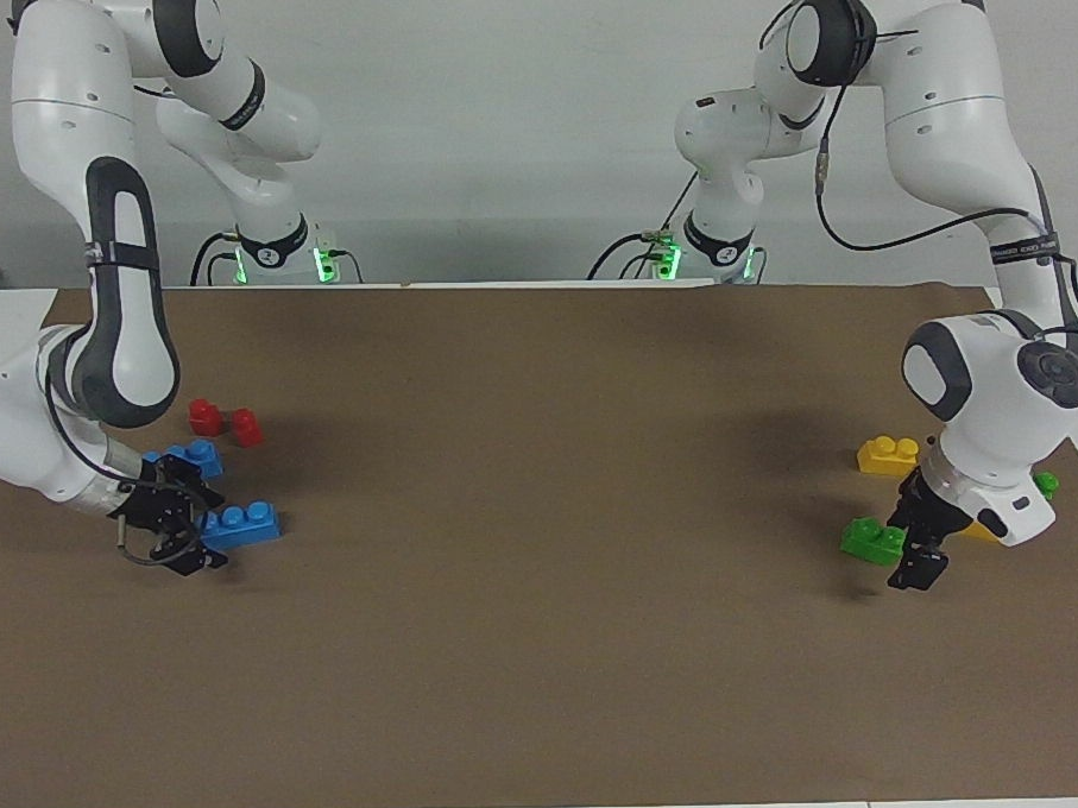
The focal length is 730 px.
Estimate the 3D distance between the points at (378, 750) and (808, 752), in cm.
48.4
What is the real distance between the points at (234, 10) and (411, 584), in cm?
122.3
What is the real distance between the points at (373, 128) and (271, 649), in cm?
124.8
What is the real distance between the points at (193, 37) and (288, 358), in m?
0.479
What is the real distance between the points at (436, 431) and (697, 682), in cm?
48.8
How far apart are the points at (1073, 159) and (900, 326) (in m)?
1.123
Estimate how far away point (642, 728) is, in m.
0.838
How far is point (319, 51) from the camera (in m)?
1.531
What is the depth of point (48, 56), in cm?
68.5
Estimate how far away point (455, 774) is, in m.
0.804
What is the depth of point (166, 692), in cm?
84.9
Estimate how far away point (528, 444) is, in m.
1.062
